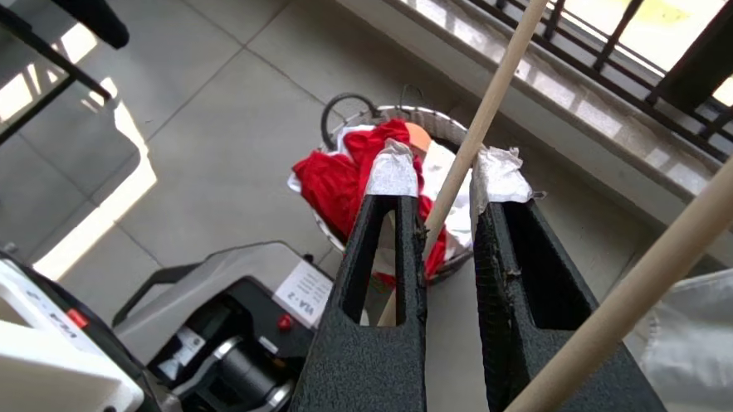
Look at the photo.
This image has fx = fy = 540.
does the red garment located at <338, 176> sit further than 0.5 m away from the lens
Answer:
Yep
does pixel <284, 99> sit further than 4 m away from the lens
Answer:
Nope
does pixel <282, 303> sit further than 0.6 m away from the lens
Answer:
Yep
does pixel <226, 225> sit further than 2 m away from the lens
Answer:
Nope
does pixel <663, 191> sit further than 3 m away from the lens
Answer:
Nope
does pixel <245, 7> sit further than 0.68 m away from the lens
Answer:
Yep
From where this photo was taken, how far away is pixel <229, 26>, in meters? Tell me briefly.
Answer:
I'd say 1.64 m.
